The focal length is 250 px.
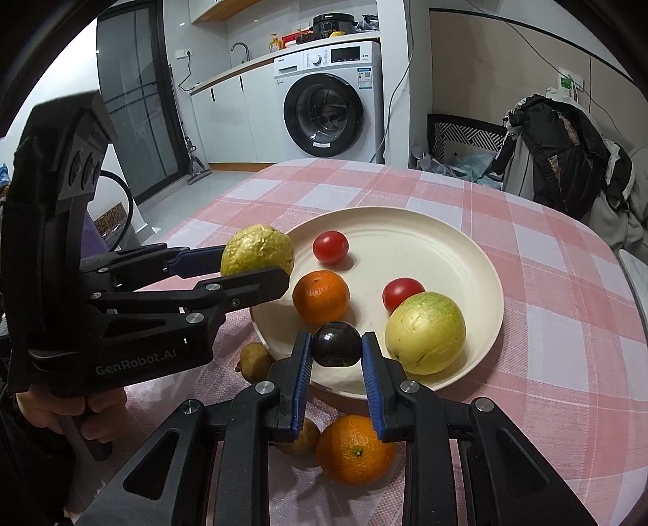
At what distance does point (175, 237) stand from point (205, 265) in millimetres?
219

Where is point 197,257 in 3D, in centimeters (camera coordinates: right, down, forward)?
(-9.4, -1.6, 14.9)

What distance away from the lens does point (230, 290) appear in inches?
4.58

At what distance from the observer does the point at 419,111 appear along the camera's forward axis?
0.992 m

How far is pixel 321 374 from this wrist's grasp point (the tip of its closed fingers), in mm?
31

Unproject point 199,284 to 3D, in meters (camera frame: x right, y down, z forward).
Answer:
(-0.065, 0.002, 0.106)

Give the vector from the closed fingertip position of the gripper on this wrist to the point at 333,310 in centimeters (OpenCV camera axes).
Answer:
(-0.2, -1.7, 3.6)

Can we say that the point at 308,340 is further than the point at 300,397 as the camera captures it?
Yes

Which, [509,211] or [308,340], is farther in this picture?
[509,211]

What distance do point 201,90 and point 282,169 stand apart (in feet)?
6.278

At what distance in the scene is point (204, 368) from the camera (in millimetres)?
163

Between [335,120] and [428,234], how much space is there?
4.451 ft

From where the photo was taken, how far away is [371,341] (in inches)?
4.25

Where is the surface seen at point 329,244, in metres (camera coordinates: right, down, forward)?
(-0.006, -0.031, 0.211)

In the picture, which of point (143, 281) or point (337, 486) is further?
point (143, 281)

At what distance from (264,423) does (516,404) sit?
0.158m

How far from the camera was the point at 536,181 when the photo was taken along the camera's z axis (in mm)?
560

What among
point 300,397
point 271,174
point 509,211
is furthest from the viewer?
point 271,174

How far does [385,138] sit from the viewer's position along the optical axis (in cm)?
103.2

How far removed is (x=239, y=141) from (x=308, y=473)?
2.020 metres

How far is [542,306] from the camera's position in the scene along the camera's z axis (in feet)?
0.556

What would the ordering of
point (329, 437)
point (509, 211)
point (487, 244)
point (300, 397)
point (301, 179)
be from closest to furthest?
point (300, 397) → point (329, 437) → point (487, 244) → point (509, 211) → point (301, 179)

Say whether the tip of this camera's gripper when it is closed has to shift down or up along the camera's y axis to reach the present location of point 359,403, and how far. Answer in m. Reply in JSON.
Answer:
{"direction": "down", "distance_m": 0.039}

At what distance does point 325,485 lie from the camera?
0.104 m

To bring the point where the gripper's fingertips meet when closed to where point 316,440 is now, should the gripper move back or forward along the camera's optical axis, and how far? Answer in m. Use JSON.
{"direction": "back", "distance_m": 0.018}

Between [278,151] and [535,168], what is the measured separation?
1.487 m

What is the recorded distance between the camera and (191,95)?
143.2cm
